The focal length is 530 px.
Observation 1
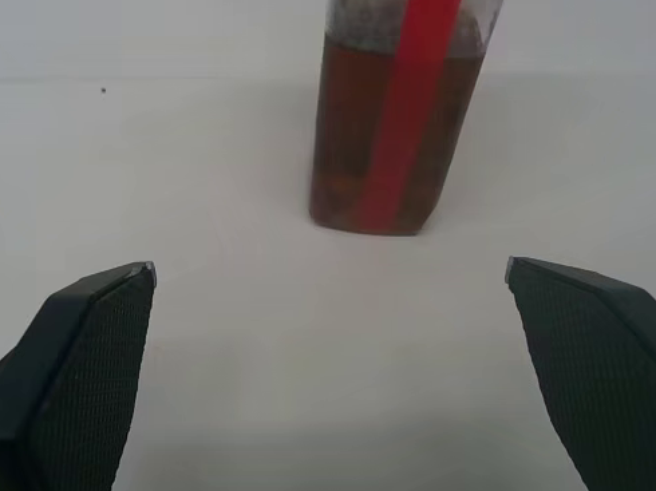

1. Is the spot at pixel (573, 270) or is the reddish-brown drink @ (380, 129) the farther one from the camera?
My answer is the reddish-brown drink @ (380, 129).
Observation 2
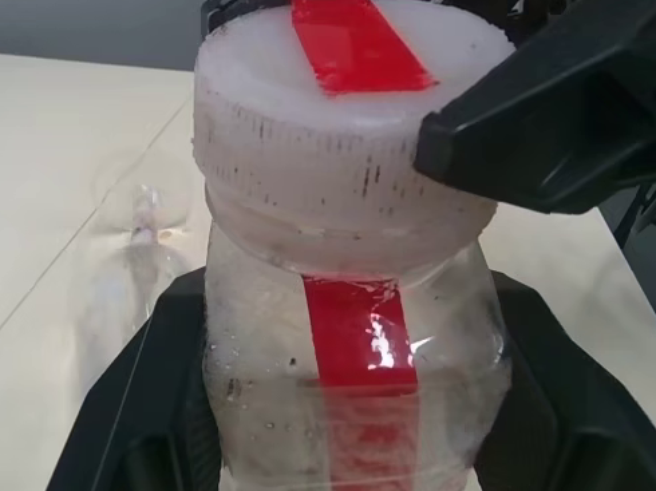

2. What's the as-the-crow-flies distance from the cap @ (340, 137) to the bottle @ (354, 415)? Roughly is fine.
Close to 3 cm.
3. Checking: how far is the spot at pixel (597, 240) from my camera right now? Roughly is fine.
Depth: 41 cm.
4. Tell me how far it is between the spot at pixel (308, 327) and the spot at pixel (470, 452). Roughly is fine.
Around 3 cm.
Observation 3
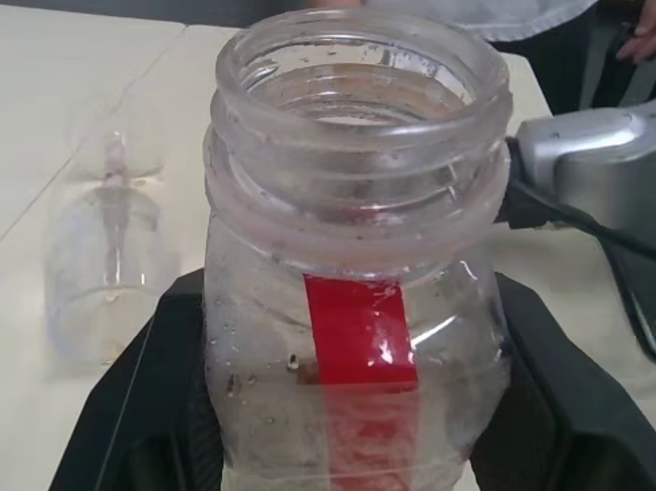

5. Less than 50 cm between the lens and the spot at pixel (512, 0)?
no
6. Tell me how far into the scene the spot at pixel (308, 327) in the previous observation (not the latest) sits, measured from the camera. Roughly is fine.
Roughly 6 cm.
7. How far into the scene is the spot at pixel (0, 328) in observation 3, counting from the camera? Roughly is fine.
Depth: 27 cm.
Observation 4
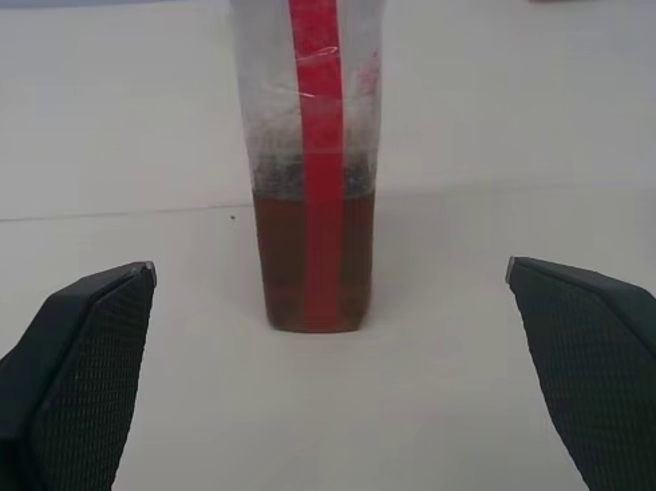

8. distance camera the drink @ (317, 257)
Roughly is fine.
The drink @ (317, 257) sits about 18 cm away.
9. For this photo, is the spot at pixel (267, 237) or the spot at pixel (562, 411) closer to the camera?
The spot at pixel (562, 411), I think.
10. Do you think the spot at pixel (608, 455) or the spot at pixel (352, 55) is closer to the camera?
The spot at pixel (608, 455).
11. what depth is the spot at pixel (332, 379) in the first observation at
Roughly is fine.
Estimated at 13 cm.
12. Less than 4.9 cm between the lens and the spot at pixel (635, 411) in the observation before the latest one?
no
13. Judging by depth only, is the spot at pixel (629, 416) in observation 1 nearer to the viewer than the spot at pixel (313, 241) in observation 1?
yes
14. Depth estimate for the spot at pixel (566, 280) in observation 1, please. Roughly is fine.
I'd say 9 cm.
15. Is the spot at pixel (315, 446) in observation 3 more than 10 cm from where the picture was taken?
no
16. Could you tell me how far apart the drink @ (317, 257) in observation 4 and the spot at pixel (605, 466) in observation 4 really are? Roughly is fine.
It's about 12 cm.
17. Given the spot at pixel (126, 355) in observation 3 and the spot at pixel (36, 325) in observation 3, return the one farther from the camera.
The spot at pixel (36, 325) in observation 3, I'd say.
